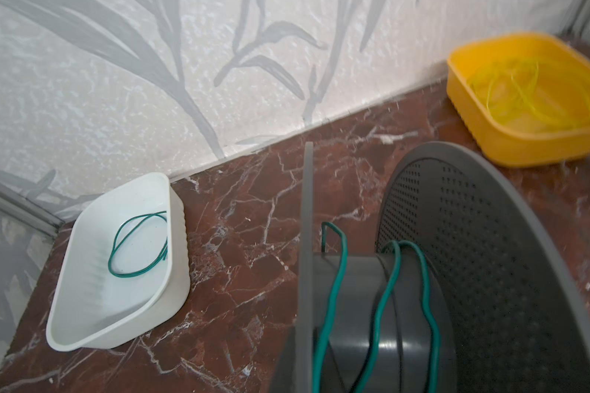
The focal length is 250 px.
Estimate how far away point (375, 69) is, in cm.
51.4
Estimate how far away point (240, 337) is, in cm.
31.3
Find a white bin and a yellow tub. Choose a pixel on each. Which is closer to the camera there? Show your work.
White bin: at (107, 308), depth ≈ 37.4 cm
Yellow tub: at (517, 147), depth ≈ 32.8 cm
Compare the depths: 32.8 < 37.4
Answer: yellow tub
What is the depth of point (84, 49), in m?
0.371
